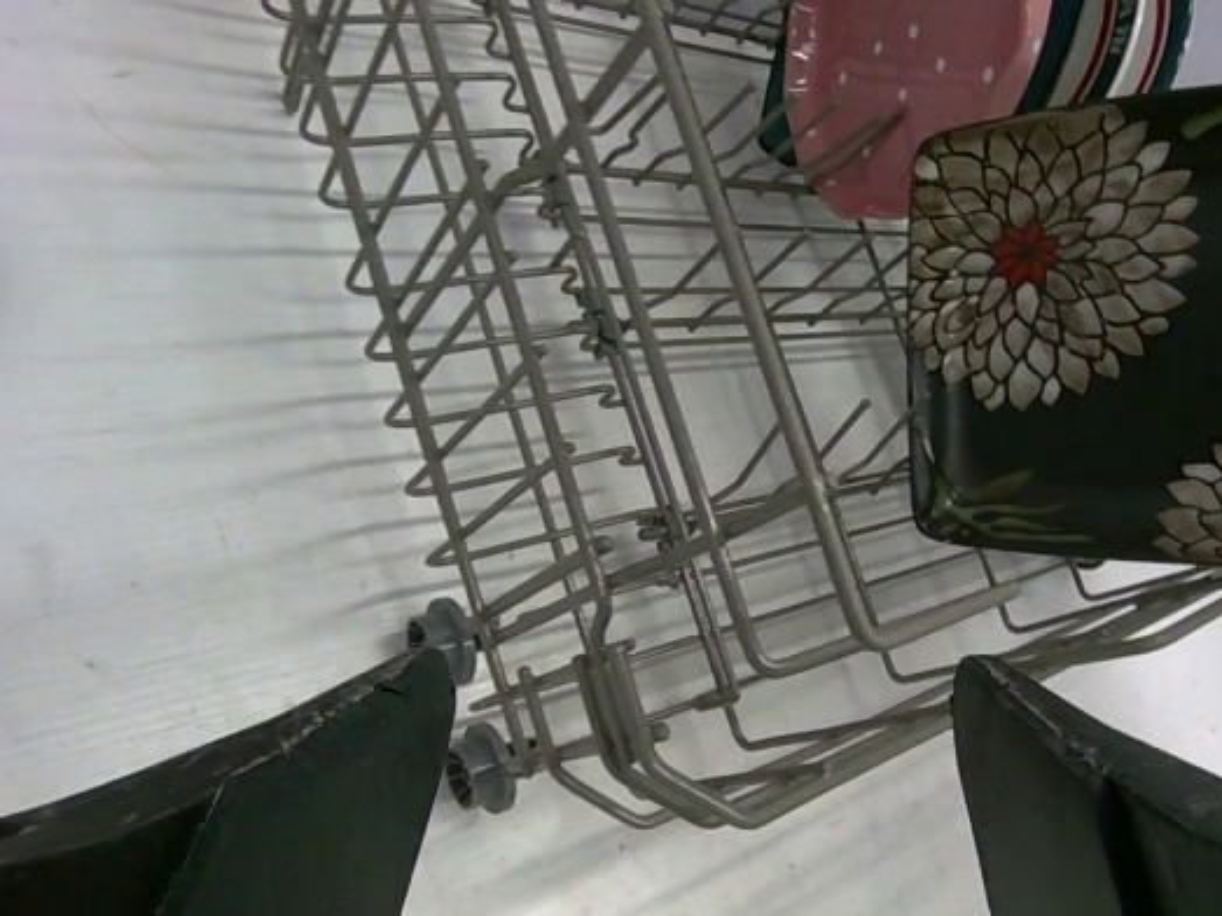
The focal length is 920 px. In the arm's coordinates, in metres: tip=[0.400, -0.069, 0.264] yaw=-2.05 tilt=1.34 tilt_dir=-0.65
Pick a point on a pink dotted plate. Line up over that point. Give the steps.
Pink dotted plate: at (884, 75)
Spot straight below the gripper: (329, 830)
Gap right in the image ~ 0.183 m
Gap up in the image ~ 0.387 m
Image right, in the arm's axes = (cos(yaw), sin(yaw)) = (cos(-2.05), sin(-2.05)) = (-0.461, -0.887)
Image up, in the arm's axes = (-sin(yaw), cos(yaw)) = (0.887, -0.461)
Move = gap right * image right + gap up * image up = 0.183 * (-0.461, -0.887) + 0.387 * (0.887, -0.461) = (0.259, -0.341) m
Goal = tip + move = (0.400, -0.069) + (0.259, -0.341) = (0.659, -0.410) m
Length of the move = sqrt(0.259**2 + (-0.341)**2) = 0.428 m
Lined up already (within 0.02 m)? 0.428 >= 0.02, so no
